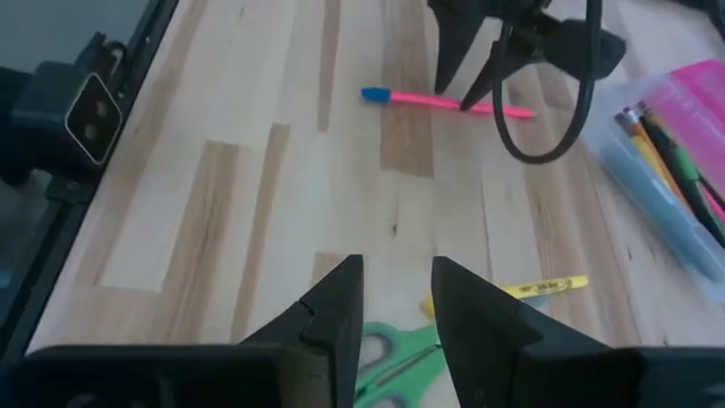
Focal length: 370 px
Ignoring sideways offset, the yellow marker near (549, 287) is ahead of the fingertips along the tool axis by 14.4cm.
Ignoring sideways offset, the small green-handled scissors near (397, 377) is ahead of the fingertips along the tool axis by 7.3cm.
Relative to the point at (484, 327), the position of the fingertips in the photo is higher.
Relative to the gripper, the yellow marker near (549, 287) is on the right.
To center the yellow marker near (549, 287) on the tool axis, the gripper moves 13.1cm right and 9.9cm down.
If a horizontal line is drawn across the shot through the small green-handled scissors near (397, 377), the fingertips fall above it.
